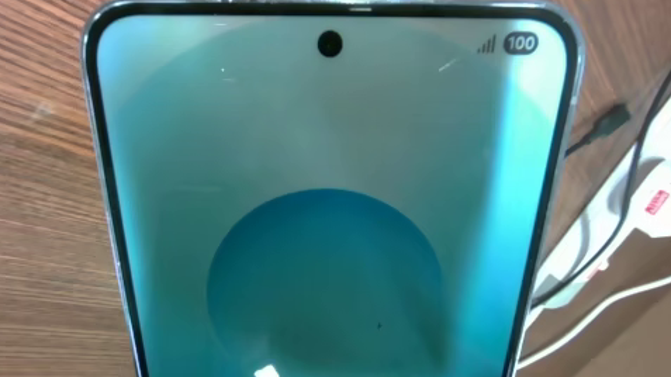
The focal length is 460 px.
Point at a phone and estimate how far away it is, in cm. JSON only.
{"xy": [328, 134], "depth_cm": 6.9}
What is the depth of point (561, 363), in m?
0.657
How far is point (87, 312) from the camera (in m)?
0.191
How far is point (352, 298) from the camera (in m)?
0.078
